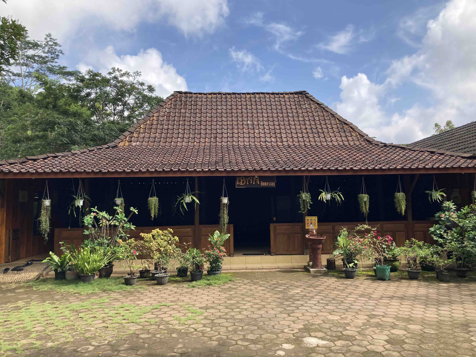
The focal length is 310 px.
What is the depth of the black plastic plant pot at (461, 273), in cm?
774.2
